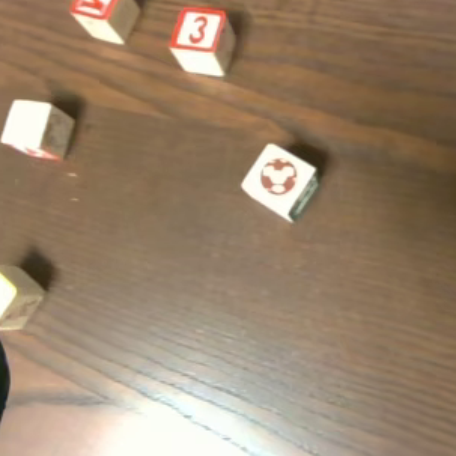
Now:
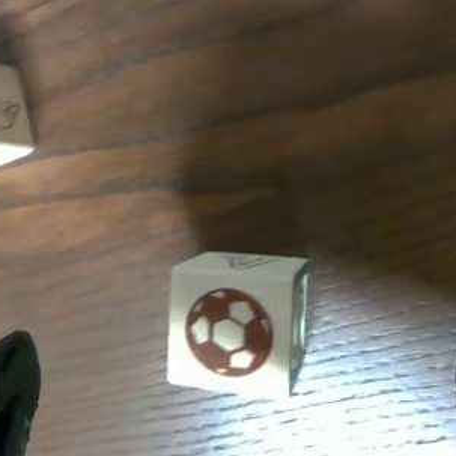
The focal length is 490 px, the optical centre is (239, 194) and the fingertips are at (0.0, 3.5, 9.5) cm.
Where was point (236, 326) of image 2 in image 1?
[283, 175]
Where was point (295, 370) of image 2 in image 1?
[295, 210]
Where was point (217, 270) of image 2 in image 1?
[287, 153]
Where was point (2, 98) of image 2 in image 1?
[227, 46]
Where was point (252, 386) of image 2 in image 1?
[276, 200]
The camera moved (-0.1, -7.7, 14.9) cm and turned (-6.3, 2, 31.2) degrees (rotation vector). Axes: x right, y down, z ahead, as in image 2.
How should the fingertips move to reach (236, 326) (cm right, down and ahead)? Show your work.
Same point in image 1: (283, 175)
Lens distortion: small
Without the rotation = (283, 175) rotated by (6.3, -2, -31.2) degrees = (236, 108)
Disparity in y = 108 − 326 = -218 px
Pixels from centre = 108 − 194 = -86 px
Depth = (focal length × move down − pixels from centre × move ahead) ÷ disparity = (490 × (-7.7) − (-86) × 14.9) ÷ (-218) = (-3773 − (-1281.4)) ÷ (-218) = -2491.6 ÷ (-218) = 11.4 cm
Right of the camera = (x − centre x) × depth ÷ focal length = (236 − 239) × 11.4 ÷ 490 = -0.1 cm
Down from the camera = (y − centre y) × depth ÷ focal length = (326 − 194) × 11.4 ÷ 490 = 3.1 cm
Offset = (right, down, depth) − fingertips = (-0.1, 3.1, 11.4) − (0.0, 3.5, 9.5) = (-0.1, -0.4, 1.9) cm
Between the fingers? no
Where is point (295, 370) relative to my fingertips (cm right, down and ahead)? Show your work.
Same point in image 1: (295, 210)
Lens distortion: small
Without the rotation = (295, 210) rotated by (6.3, -2, -31.2) degrees = (265, 132)
Disparity in y = 132 − 370 = -238 px
Pixels from centre = 132 − 194 = -62 px
Depth = (focal length × move down − pixels from centre × move ahead) ÷ disparity = (490 × (-7.7) − (-62) × 14.9) ÷ (-238) = (-3773 − (-923.8)) ÷ (-238) = -2849.2 ÷ (-238) = 12.0 cm
Right of the camera = (x − centre x) × depth ÷ focal length = (295 − 239) × 12.0 ÷ 490 = 1.4 cm
Down from the camera = (y − centre y) × depth ÷ focal length = (370 − 194) × 12.0 ÷ 490 = 4.3 cm
Offset = (right, down, depth) − fingertips = (1.4, 4.3, 12.0) − (0.0, 3.5, 9.5) = (1.4, 0.8, 2.5) cm
Between the fingers? no
